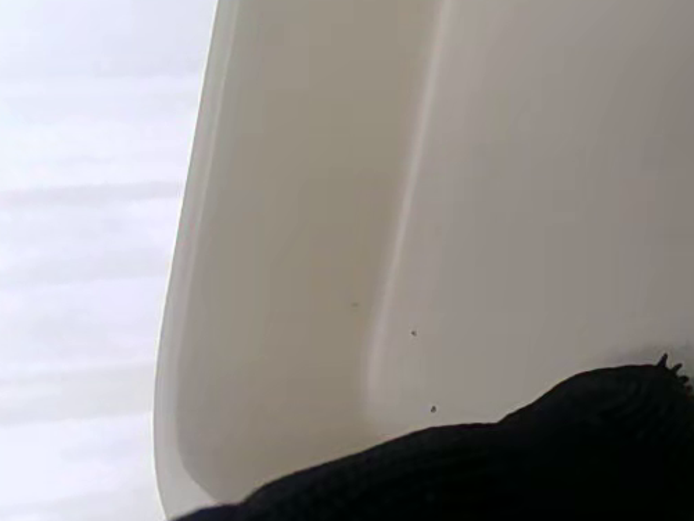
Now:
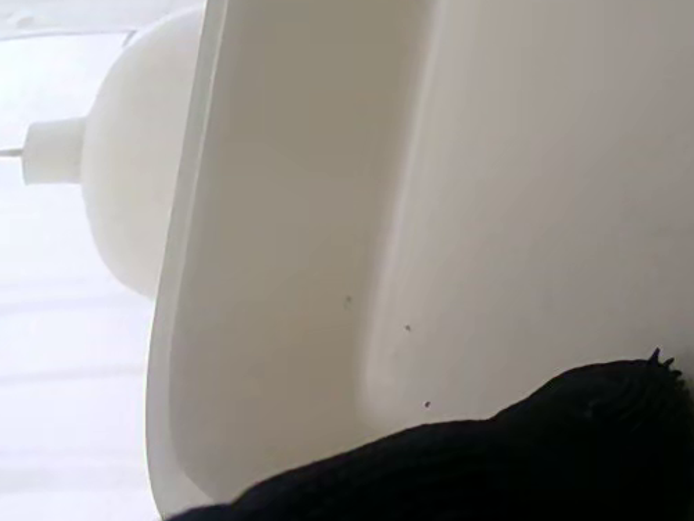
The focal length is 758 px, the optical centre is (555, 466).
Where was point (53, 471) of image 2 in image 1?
out of view
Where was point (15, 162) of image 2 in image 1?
out of view
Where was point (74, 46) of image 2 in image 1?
out of view
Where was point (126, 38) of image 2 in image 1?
out of view
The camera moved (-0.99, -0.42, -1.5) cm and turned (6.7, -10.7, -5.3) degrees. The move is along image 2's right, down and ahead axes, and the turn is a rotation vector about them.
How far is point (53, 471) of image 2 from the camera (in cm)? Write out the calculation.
Same point in image 1: out of view, so can't triangulate
Estimated depth ≈ 31.4 cm
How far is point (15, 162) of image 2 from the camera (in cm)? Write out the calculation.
Same point in image 1: out of view, so can't triangulate
Estimated depth ≈ 33.6 cm
